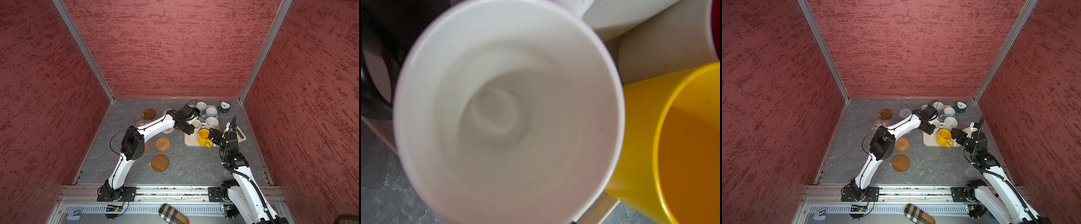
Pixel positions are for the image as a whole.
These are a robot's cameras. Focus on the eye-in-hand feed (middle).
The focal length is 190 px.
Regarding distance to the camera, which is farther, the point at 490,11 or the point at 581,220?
the point at 581,220

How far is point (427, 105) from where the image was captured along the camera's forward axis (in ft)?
0.23

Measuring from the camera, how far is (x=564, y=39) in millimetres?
79

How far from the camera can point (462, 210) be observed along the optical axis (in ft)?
0.21

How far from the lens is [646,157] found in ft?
0.28

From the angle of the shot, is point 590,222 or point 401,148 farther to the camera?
point 590,222

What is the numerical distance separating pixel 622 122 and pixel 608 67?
0.067 feet

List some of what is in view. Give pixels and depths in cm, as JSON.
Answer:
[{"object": "plain white mug", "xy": [507, 113], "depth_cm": 16.4}]

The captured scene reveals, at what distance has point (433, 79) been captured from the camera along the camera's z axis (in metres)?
0.07

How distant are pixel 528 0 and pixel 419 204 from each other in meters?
0.17

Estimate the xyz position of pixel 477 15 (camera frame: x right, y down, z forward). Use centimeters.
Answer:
(-2.2, -3.2, 6.8)

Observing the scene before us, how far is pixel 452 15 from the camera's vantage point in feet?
0.20

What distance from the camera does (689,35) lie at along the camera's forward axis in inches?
4.71

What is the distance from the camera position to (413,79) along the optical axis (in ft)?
0.20

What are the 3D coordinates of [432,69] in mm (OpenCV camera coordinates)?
(-39, -14, 68)

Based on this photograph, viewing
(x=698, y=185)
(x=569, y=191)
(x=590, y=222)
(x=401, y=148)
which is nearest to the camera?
(x=401, y=148)

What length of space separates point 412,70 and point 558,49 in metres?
0.06

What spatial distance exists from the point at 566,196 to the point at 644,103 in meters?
0.06
